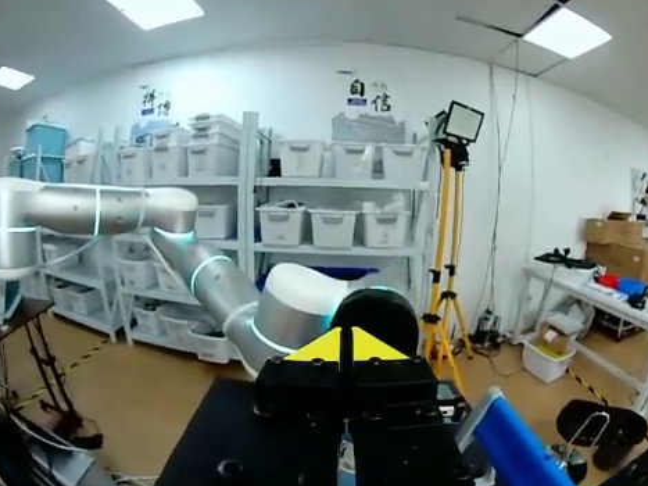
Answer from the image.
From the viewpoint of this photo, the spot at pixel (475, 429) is 0.310 meters away.
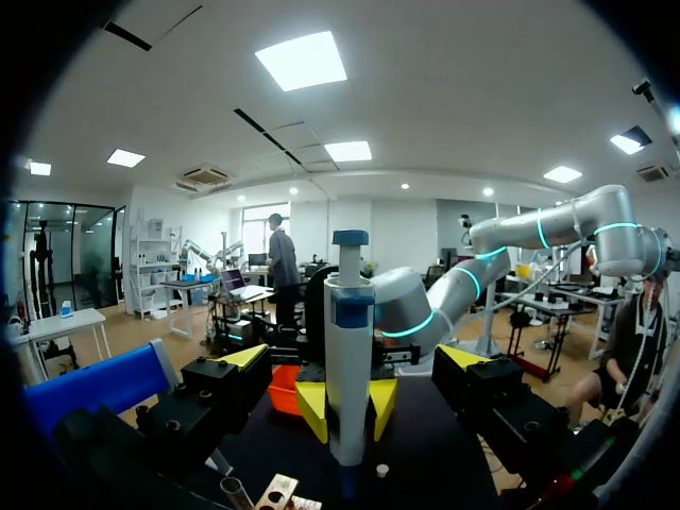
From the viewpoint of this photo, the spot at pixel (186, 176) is 3.087 meters away.
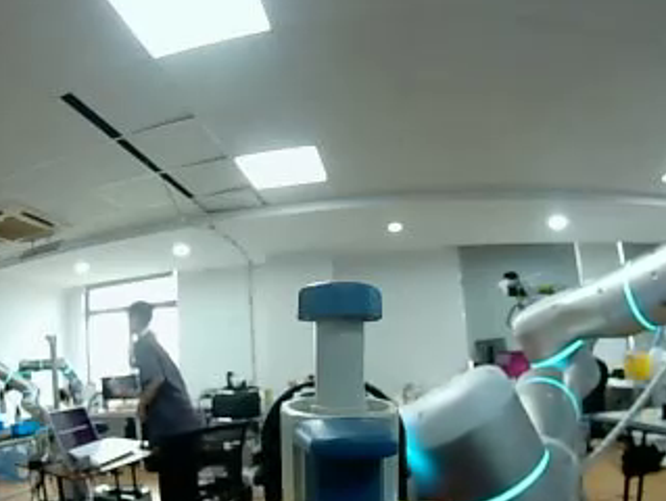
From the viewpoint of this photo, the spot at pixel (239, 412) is 2.518 meters away.
